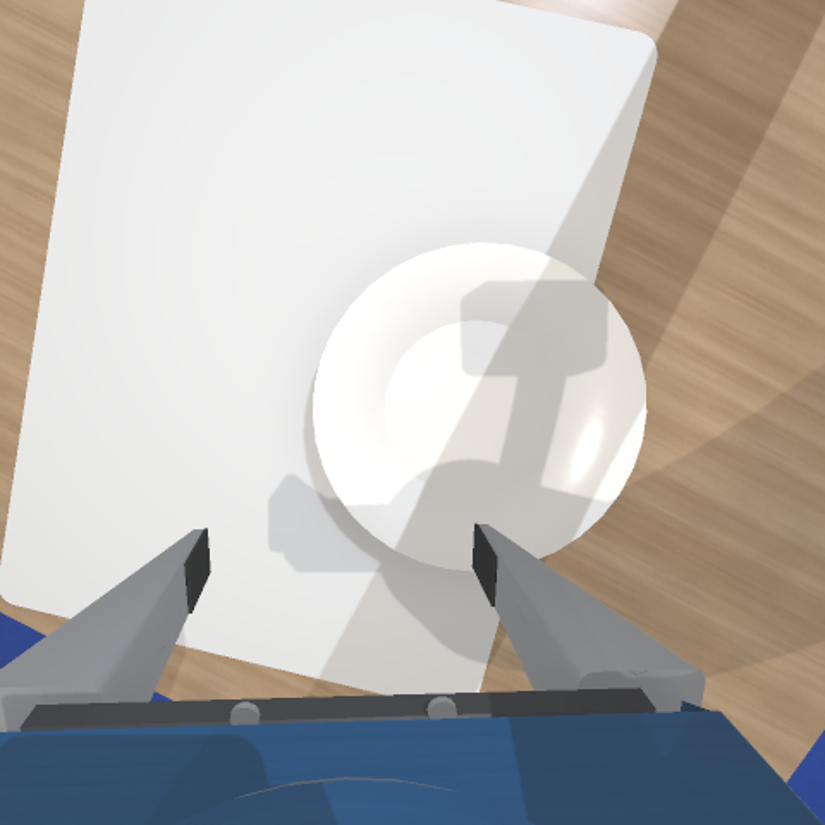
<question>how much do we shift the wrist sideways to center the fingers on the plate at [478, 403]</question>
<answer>right: 66 mm</answer>
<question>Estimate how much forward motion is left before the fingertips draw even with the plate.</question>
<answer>90 mm</answer>
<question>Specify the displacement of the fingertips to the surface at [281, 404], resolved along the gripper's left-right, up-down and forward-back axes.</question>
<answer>left: 30 mm, up: 26 mm, forward: 101 mm</answer>
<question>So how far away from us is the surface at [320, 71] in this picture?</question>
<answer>241 mm</answer>
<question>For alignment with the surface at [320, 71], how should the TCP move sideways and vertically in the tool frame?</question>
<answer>left: 8 mm, up: 179 mm</answer>
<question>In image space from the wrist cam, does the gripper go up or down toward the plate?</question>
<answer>up</answer>
